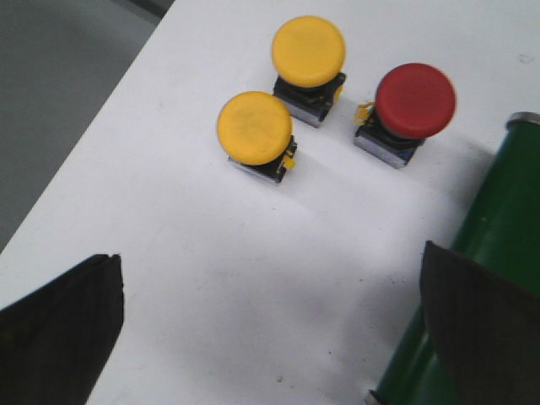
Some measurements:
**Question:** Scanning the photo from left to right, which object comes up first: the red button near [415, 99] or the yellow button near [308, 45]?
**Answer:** the yellow button

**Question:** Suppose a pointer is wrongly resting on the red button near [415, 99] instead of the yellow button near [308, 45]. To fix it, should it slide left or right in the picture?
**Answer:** left

